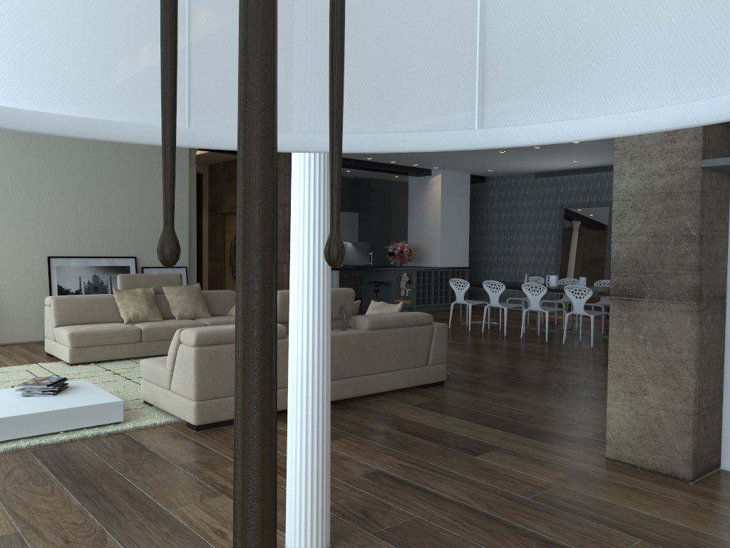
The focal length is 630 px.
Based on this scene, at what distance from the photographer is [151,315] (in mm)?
7476

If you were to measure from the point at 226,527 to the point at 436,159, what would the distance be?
9800 millimetres

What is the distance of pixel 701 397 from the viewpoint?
353cm

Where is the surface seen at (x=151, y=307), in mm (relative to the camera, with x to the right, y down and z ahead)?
(-2540, 403, 7521)

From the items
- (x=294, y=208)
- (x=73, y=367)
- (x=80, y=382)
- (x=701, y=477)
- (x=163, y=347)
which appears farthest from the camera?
(x=163, y=347)

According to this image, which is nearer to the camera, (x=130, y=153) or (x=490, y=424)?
(x=490, y=424)

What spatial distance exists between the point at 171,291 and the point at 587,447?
5.44 meters

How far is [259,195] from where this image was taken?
0.82 feet

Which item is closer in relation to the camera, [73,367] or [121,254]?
[73,367]

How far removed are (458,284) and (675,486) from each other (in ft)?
22.8

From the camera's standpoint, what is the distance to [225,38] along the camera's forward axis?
59 centimetres

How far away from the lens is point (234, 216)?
12.5m

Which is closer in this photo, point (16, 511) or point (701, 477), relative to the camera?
point (16, 511)

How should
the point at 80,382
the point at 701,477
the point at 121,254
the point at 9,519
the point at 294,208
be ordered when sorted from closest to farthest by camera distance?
the point at 294,208, the point at 9,519, the point at 701,477, the point at 80,382, the point at 121,254

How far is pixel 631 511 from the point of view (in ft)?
10.2

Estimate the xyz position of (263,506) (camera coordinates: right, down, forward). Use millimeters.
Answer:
(-41, 94, 255)

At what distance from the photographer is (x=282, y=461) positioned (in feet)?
12.4

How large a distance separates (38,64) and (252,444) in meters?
0.42

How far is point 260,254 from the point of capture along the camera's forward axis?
0.25 m

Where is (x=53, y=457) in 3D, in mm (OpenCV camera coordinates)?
(-1870, 1103, 3798)

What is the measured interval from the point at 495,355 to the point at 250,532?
7.73m

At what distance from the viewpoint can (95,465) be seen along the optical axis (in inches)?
145

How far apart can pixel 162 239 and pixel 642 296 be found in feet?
12.6
